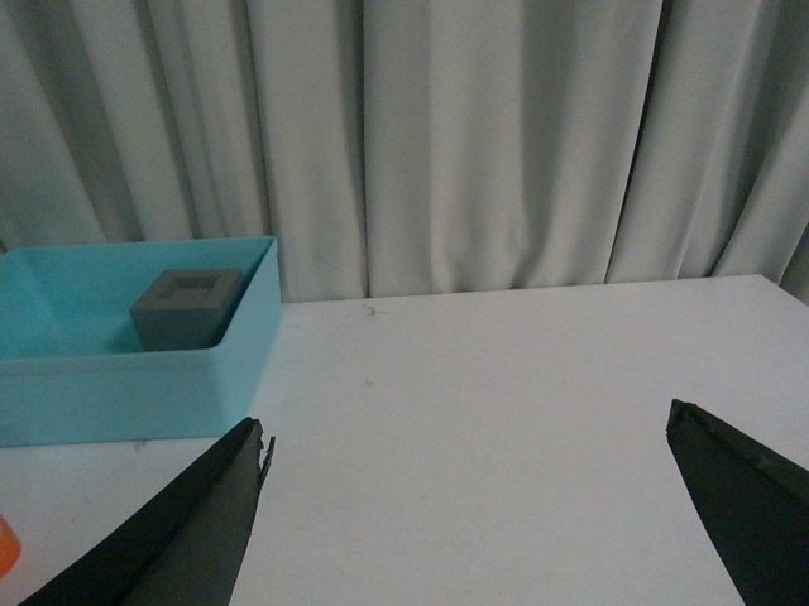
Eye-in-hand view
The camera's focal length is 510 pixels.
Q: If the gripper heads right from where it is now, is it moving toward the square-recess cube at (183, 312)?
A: no
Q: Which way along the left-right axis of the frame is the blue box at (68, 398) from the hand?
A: left
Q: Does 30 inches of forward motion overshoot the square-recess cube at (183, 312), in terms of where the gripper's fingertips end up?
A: yes
